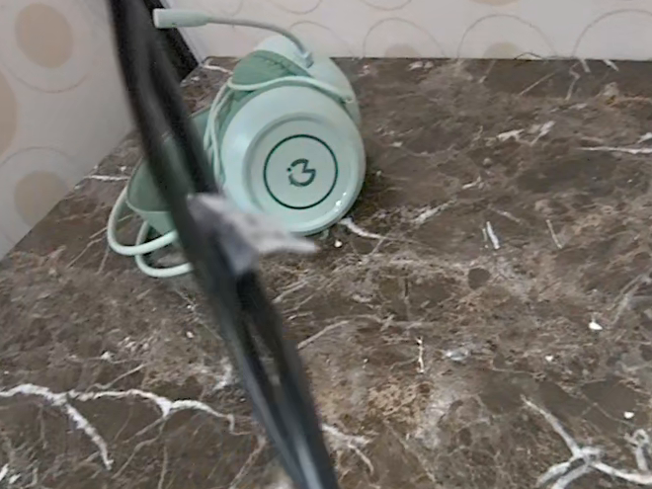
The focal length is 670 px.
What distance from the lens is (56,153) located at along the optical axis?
0.798 meters

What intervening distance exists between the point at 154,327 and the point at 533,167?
300 millimetres

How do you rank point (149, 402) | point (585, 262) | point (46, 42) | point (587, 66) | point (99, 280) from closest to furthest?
point (585, 262) < point (149, 402) < point (587, 66) < point (99, 280) < point (46, 42)

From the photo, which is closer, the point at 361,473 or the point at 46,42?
the point at 361,473

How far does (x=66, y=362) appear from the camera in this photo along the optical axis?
1.776 ft

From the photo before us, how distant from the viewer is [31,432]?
1.649ft

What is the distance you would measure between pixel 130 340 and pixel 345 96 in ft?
0.756

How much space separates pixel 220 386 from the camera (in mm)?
449

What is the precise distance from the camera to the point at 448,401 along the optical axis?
36.0cm

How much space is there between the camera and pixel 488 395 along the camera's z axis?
0.350m

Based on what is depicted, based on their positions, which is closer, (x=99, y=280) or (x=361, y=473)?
(x=361, y=473)

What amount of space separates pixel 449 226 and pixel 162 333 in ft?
0.732

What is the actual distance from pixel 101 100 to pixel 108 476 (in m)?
0.492

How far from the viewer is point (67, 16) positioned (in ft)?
2.598

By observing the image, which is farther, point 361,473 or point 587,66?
point 587,66

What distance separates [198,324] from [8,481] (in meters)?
0.151

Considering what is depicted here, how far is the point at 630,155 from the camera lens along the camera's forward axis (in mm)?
424

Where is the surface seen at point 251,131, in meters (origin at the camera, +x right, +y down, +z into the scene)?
(-0.043, -0.068, 0.461)

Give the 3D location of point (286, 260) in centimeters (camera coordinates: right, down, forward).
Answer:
(-2.4, 1.3, 51.1)

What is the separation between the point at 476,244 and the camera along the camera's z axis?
1.419 feet

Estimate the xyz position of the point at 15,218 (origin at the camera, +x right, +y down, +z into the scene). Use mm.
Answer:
(-311, -21, 774)

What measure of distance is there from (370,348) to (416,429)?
69 mm

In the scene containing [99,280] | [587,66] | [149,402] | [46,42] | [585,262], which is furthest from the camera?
[46,42]
